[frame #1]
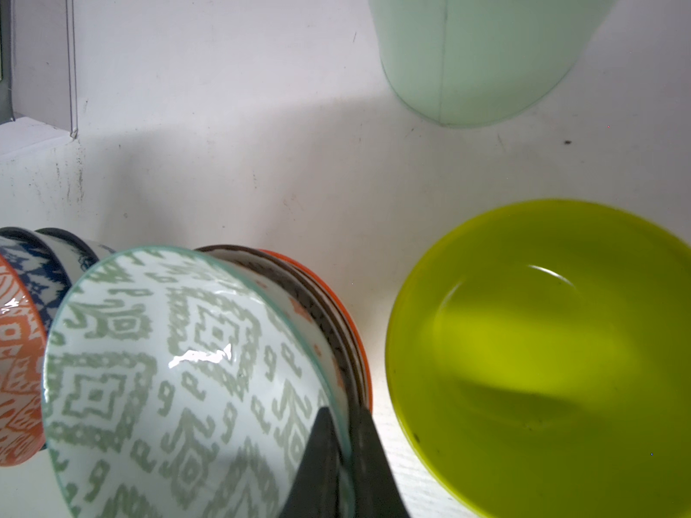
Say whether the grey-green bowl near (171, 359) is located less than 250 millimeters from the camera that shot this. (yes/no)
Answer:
yes
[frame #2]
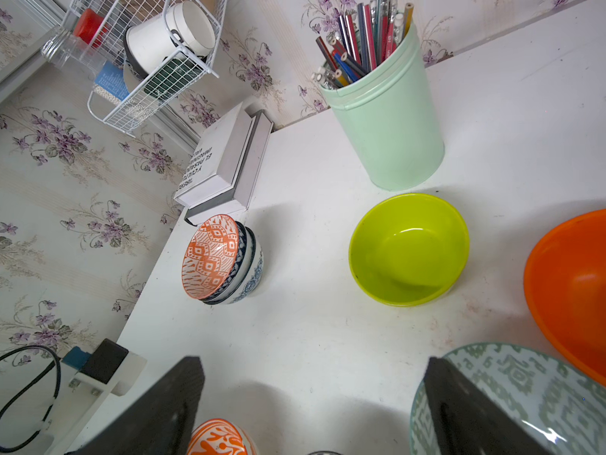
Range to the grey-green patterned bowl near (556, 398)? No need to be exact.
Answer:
150 millimeters
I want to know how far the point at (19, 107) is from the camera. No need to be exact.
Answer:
532 millimeters
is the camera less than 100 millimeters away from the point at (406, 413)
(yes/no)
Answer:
no
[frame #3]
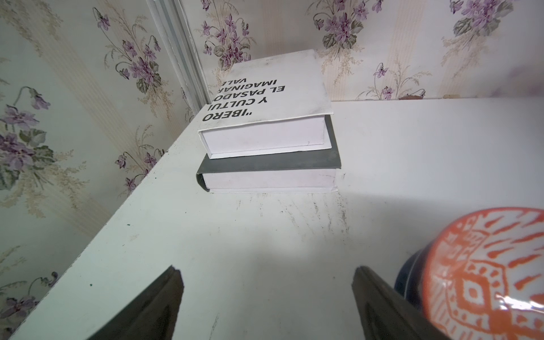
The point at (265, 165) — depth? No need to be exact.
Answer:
228 millimeters
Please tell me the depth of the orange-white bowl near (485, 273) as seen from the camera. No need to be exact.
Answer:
112 millimeters
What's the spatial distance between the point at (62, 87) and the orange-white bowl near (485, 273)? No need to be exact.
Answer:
447 millimeters
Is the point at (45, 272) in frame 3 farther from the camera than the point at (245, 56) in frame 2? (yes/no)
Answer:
no
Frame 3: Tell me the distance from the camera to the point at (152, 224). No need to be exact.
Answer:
242 millimeters
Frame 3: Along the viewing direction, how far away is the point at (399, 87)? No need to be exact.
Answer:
388 millimeters
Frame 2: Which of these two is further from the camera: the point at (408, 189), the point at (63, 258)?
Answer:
the point at (63, 258)
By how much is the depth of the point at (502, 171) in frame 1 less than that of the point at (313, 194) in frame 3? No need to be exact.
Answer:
84 millimeters
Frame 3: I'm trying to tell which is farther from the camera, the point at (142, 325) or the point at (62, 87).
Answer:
the point at (62, 87)
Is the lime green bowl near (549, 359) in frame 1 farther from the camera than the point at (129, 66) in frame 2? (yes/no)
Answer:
no
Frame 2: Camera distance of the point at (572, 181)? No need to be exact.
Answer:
233 millimeters
